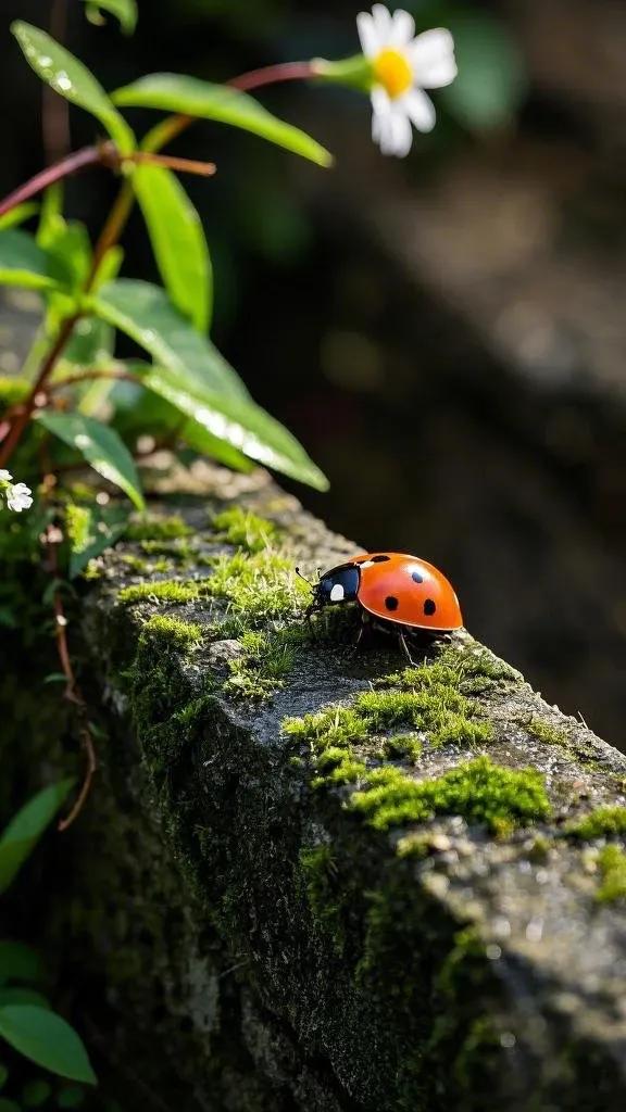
The ladybug red shell @ (395, 591) is how far from the camera?
=> Approx. 3.1 inches
How far is the green leaf @ (218, 109) from me, looking through this camera?
=> Approx. 3.7 inches
